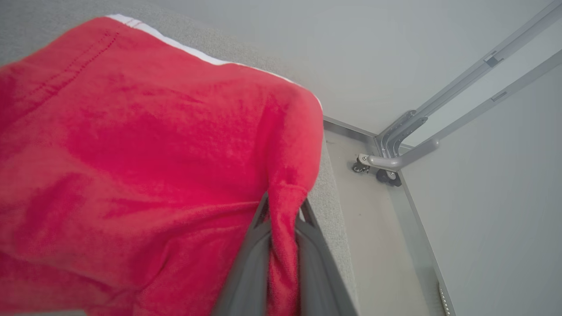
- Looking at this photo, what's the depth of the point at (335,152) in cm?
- About 81.4 cm
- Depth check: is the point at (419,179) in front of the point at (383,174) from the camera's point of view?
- Yes
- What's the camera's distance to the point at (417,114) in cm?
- About 78.0 cm
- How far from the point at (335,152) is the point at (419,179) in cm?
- About 29.3 cm
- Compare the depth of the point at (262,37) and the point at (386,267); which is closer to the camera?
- The point at (262,37)
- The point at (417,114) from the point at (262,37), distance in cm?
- About 60.7 cm
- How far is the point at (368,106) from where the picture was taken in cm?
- About 75.8 cm
